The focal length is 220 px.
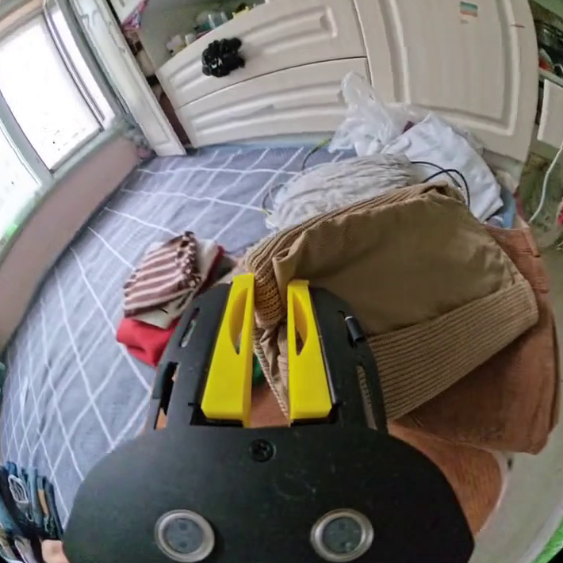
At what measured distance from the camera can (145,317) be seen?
1.796ft

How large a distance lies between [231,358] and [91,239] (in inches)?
70.25

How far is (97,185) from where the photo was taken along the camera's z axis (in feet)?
4.570

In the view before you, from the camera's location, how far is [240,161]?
1.047 m

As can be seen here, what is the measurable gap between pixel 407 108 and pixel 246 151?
84.1cm

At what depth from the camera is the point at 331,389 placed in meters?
0.065

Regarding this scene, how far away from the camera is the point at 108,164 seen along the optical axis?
4.574 feet

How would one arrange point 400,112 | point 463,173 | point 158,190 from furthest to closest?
1. point 158,190
2. point 400,112
3. point 463,173

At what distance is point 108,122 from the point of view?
4.104 ft

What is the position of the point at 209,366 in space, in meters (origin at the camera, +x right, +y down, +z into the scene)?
(-0.024, 0.029, 0.070)

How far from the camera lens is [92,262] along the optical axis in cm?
101.3

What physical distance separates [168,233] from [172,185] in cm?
50.1

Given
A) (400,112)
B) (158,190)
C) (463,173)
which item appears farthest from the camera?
(158,190)

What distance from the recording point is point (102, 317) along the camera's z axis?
720 mm

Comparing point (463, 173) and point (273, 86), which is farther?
point (273, 86)

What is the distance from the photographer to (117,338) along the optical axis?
0.580 meters

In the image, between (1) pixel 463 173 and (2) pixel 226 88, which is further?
(2) pixel 226 88

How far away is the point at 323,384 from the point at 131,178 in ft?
7.243

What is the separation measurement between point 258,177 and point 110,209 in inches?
52.55

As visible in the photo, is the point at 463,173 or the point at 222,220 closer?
the point at 463,173

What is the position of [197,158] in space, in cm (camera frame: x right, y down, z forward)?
(-53.4, -78.5, 124.2)

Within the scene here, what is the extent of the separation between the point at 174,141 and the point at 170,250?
1100 millimetres

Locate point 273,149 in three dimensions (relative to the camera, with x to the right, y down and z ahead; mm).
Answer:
(-40, -666, 1011)
